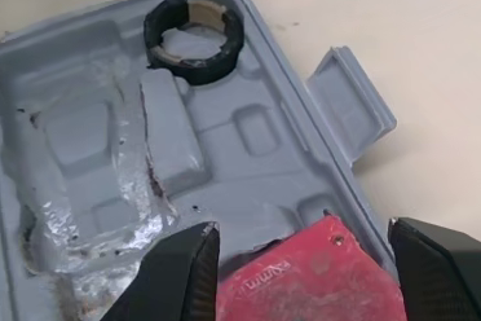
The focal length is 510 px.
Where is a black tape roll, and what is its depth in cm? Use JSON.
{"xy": [177, 12], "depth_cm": 22.9}
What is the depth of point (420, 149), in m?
0.20
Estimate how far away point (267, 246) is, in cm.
16.9
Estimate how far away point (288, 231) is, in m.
0.17
